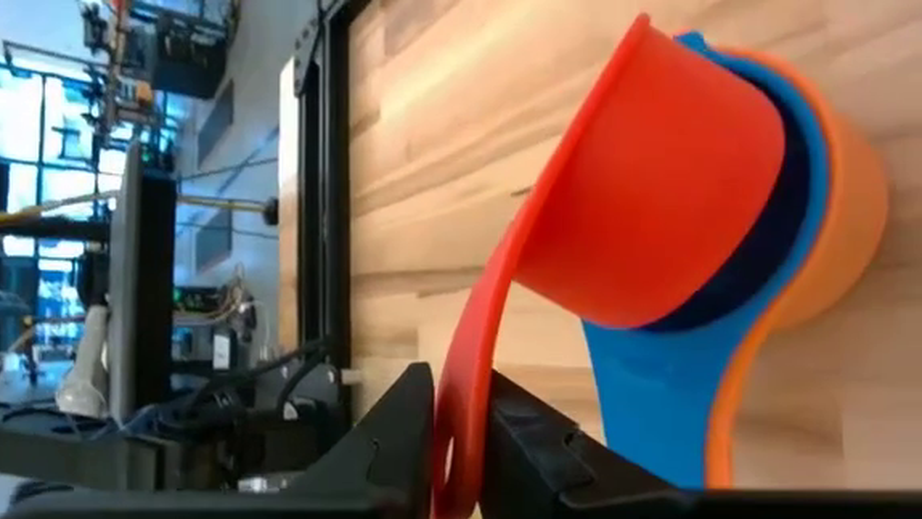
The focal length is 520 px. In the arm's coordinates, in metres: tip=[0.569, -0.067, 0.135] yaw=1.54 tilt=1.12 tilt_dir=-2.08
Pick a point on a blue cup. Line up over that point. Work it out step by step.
Blue cup: pixel (649, 404)
Where the gripper would land: (663, 369)
Gap right in the image: about -0.005 m
Gap up in the image: about -0.010 m
Image right, in the arm's axes = (cos(yaw), sin(yaw)) = (cos(1.54), sin(1.54)) = (0.031, 1.000)
Image up, in the arm's axes = (-sin(yaw), cos(yaw)) = (-1.000, 0.031)
Move = gap right * image right + gap up * image up = -0.005 * (0.031, 1.000) + (-0.010) * (-1.000, 0.031) = (0.010, -0.005) m
Target = tip + move = (0.569, -0.067) + (0.010, -0.005) = (0.579, -0.072) m
Length of the move = sqrt(0.010^2 + (-0.005)^2) = 0.011 m
Lined up before the move (within 0.02 m)? 0.011 < 0.02, so yes
